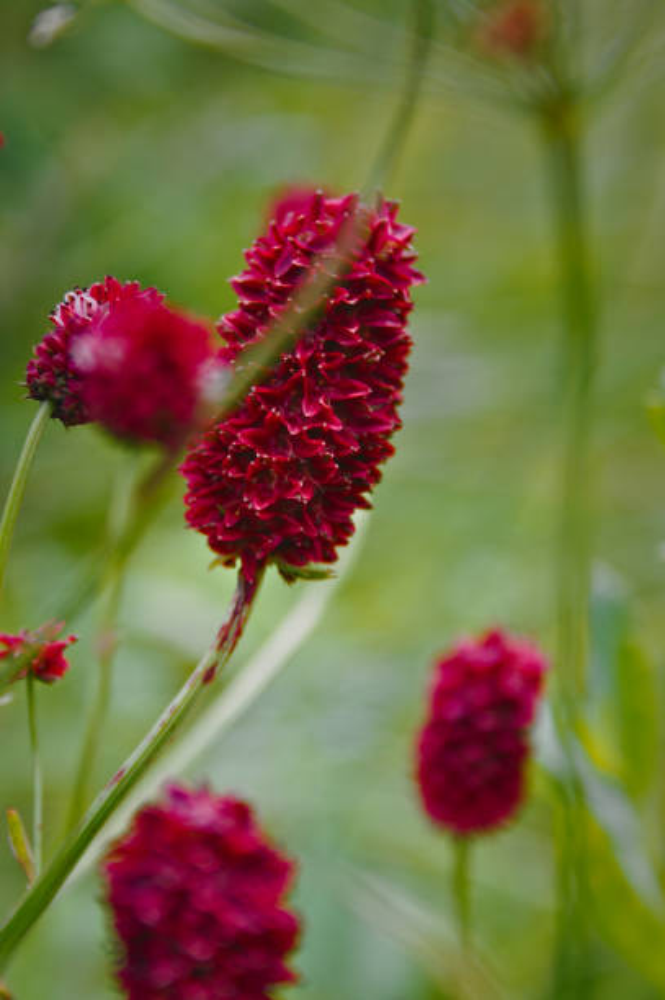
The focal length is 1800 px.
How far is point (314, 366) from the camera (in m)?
0.129
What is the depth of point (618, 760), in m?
0.175
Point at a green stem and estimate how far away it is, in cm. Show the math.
Position in the image: (569, 513)
Endpoints: (562, 89), (575, 991)
Apparent size = sqrt((575 - 562)**2 + (991 - 89)**2) = 902 px
True size ~ 8.9 cm
Depth = focal length * true size / apparent size = 1800 * 8.9 / 902 = 17.8 cm
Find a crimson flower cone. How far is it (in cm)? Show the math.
Position in the image: (307, 392)
Endpoints: (252, 575), (357, 200)
Apparent size = sqrt((357 - 252)**2 + (575 - 200)**2) = 389 px
True size ~ 2.8 cm
Depth = focal length * true size / apparent size = 1800 * 2.8 / 389 = 13.0 cm
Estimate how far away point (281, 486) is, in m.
0.128
